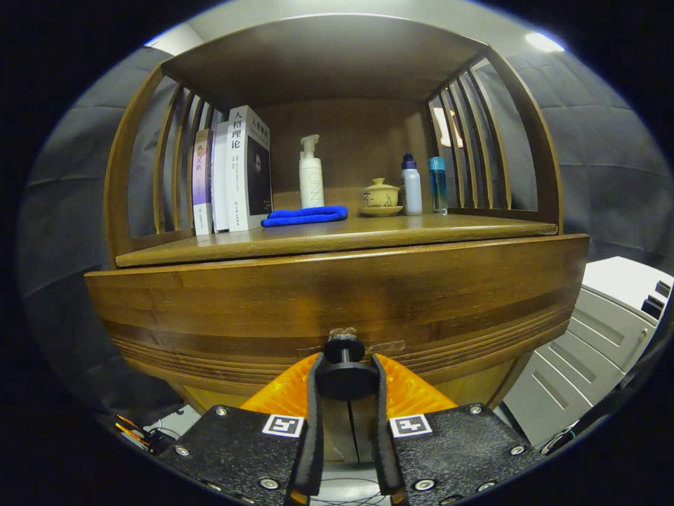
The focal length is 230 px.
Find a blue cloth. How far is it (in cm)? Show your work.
Position in the image: (304, 216)
Edge pixels: (264, 219), (347, 212)
Span in the image = sqrt((347 - 264)^2 + (219 - 212)^2) = 83 px
Physical span ≈ 14.0 cm
Distance = focal length * physical span / span in the image = 230 * 14.0 / 83 = 38.8 cm
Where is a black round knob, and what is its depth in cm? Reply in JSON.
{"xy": [345, 369], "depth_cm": 11.7}
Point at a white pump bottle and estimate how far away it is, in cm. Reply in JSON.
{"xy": [311, 173], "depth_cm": 38.9}
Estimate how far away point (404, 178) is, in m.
0.40
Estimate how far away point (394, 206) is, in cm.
41.2
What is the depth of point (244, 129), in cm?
29.8
